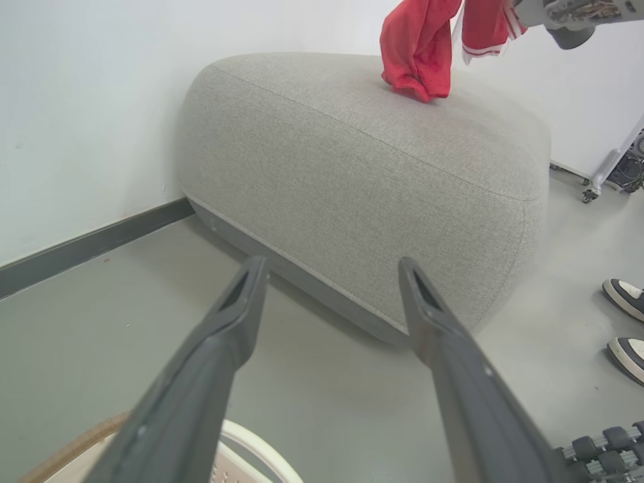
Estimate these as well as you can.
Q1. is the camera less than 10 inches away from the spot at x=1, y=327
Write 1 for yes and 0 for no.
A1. 0

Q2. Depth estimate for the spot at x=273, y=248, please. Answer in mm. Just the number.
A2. 506

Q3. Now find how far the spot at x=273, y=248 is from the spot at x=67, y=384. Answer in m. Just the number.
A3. 0.31

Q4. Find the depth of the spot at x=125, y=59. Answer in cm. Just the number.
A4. 45

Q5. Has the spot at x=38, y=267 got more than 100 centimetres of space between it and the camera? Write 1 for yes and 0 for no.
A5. 0

